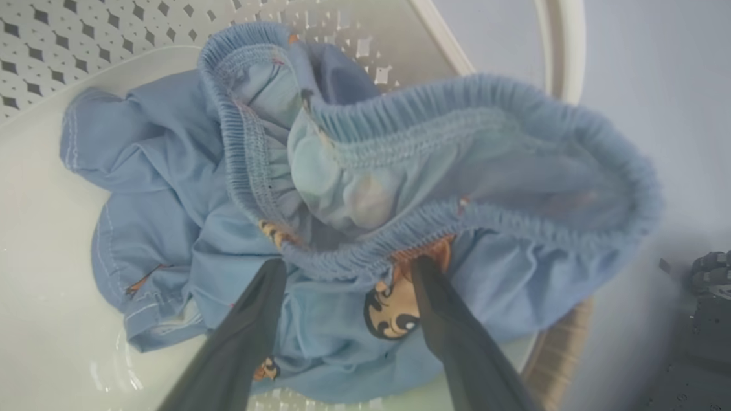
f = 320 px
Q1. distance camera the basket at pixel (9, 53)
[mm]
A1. Its depth is about 113 mm.

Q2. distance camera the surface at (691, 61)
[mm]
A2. Its depth is about 371 mm.

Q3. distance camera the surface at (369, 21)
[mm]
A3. Its depth is about 134 mm.

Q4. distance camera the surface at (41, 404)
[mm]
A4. Its depth is about 170 mm.

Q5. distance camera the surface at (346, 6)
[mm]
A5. Its depth is about 135 mm.

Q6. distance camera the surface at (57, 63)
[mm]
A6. Its depth is about 131 mm.

